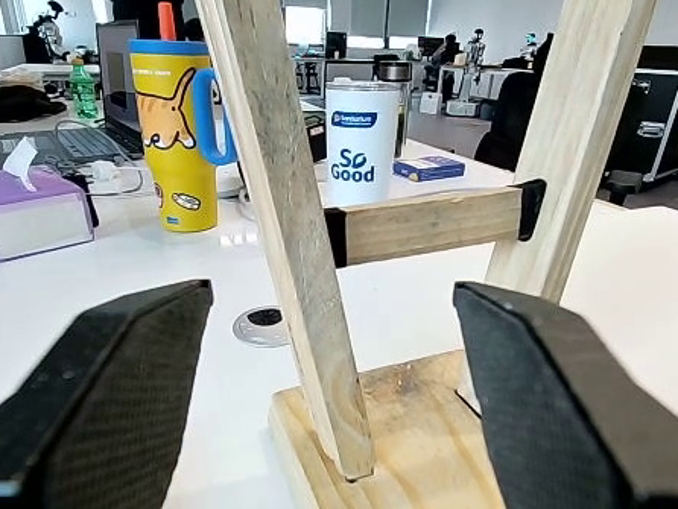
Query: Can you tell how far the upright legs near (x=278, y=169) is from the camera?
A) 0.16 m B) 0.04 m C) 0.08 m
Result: A) 0.16 m
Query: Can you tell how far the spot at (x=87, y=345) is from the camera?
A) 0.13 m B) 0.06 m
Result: B) 0.06 m
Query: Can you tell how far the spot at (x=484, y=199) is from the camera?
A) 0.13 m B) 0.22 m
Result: B) 0.22 m
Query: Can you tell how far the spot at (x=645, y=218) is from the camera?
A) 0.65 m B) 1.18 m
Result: A) 0.65 m
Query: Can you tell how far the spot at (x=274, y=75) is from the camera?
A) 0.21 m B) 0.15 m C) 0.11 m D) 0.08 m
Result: B) 0.15 m
